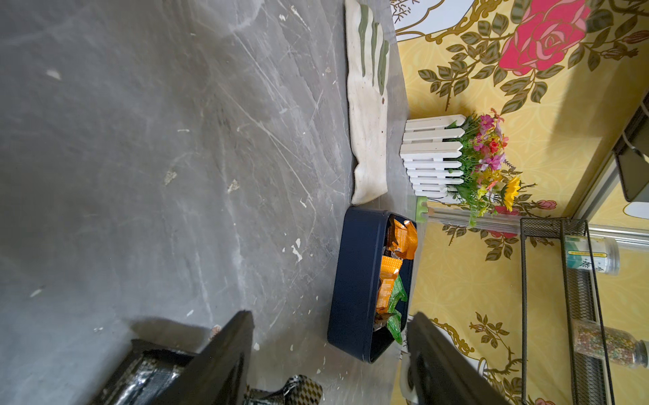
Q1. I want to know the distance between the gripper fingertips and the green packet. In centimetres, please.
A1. It's 32.4 cm.

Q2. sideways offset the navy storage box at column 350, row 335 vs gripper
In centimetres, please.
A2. 3.1 cm right, roughly.

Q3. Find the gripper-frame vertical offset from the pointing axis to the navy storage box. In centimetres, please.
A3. I'd say 18.7 cm down.

